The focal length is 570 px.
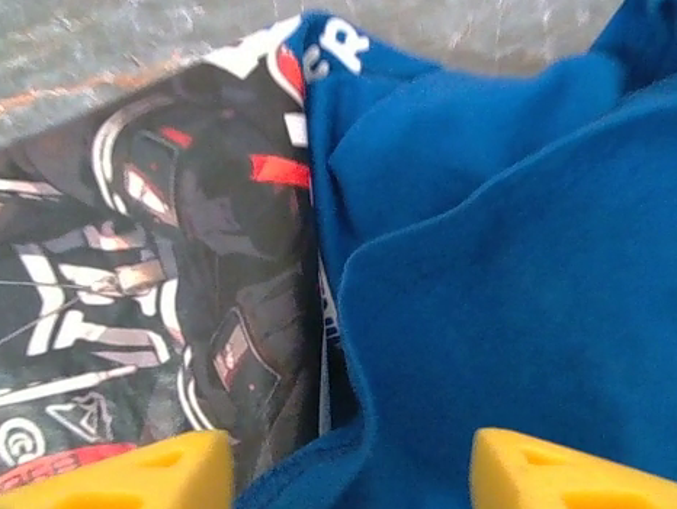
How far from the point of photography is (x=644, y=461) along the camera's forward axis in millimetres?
120

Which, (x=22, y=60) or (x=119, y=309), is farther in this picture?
(x=22, y=60)

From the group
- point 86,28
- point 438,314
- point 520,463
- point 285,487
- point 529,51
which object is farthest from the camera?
point 86,28

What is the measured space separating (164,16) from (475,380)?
17.1 centimetres

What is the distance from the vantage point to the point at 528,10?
19.1cm

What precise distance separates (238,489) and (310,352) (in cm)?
3.3

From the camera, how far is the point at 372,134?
0.139 metres

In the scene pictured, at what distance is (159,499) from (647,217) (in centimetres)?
10.8

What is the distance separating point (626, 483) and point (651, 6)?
11.3 centimetres

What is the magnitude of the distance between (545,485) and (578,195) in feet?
0.230

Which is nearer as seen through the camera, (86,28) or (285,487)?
(285,487)

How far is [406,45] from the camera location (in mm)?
194

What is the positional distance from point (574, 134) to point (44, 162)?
12.1cm

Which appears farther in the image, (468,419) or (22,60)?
(22,60)

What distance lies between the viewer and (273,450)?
12.5 cm

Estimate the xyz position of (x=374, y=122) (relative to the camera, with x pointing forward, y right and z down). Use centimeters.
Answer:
(14.0, 0.9, -3.3)

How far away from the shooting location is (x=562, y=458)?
7.8 centimetres

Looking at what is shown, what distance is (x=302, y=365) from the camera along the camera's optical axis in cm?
13.0

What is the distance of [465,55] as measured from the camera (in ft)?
0.622

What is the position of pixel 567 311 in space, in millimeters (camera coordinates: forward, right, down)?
(123, 50, 12)

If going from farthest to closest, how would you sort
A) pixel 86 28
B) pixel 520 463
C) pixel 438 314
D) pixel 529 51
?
pixel 86 28
pixel 529 51
pixel 438 314
pixel 520 463

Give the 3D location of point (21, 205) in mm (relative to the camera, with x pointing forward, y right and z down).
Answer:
(134, -74, -12)

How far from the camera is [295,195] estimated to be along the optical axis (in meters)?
0.136
